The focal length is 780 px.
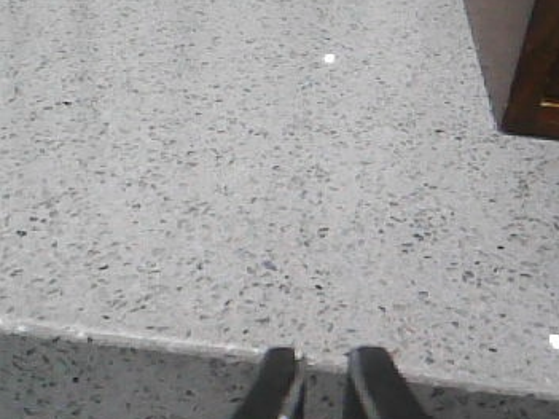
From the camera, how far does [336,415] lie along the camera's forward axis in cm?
18.3

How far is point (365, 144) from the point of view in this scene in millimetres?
263

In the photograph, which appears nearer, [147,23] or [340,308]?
[340,308]

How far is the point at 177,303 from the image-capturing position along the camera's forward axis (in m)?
0.199

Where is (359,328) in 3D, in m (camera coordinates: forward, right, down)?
(0.195, 0.020, 0.030)

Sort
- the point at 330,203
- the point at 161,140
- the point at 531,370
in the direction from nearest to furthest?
the point at 531,370
the point at 330,203
the point at 161,140

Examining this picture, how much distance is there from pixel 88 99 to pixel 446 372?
0.156 meters

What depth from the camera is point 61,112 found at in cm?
26.5

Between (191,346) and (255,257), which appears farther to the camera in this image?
(255,257)

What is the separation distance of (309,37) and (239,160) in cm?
9.8

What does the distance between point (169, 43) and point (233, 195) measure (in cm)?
10.2

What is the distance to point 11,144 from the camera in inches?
9.78

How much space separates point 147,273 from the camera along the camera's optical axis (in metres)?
0.207

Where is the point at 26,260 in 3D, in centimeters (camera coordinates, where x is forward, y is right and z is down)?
(20.8, -6.5, 1.3)

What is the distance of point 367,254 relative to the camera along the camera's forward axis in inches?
8.57

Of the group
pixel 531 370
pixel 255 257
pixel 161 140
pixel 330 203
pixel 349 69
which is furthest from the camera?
pixel 349 69

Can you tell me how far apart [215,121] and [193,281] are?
0.258ft

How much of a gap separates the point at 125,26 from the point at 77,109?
0.067 meters

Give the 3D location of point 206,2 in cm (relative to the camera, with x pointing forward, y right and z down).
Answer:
(34.6, -3.2, -9.1)

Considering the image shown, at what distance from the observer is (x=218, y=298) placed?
20.1 centimetres

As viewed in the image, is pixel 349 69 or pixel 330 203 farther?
pixel 349 69

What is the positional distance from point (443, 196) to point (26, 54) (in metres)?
0.163

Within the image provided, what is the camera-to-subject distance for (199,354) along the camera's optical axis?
18.6 centimetres
